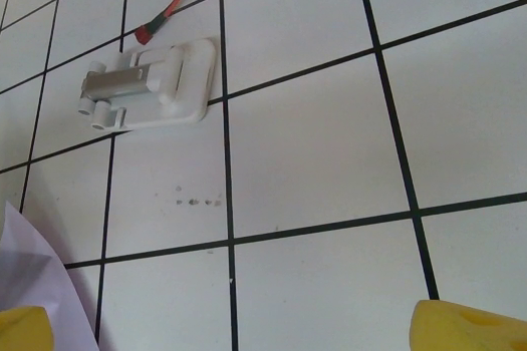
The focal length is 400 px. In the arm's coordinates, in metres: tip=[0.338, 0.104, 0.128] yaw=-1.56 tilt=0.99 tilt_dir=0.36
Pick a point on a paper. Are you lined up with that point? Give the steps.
Paper: at (26, 275)
Where the gripper would land if lowered straight down: (344, 343)
Offset right in the picture: about -0.235 m
Offset up in the picture: about 0.059 m
Picture right, in the arm's axes = (cos(yaw), sin(yaw)) = (cos(-1.56), sin(-1.56)) = (0.011, -1.000)
Picture up, in the arm's axes = (-sin(yaw), cos(yaw)) = (1.000, 0.011)
Move = offset right * picture right + offset up * picture up = -0.235 * (0.011, -1.000) + 0.059 * (1.000, 0.011) = (0.056, 0.236) m
New position = tip + move = (0.338, 0.104) + (0.056, 0.236) = (0.394, 0.340) m
Length of the move = sqrt(0.056^2 + 0.236^2) = 0.243 m
Lined up (within 0.02 m)? 0.243 >= 0.02, so no
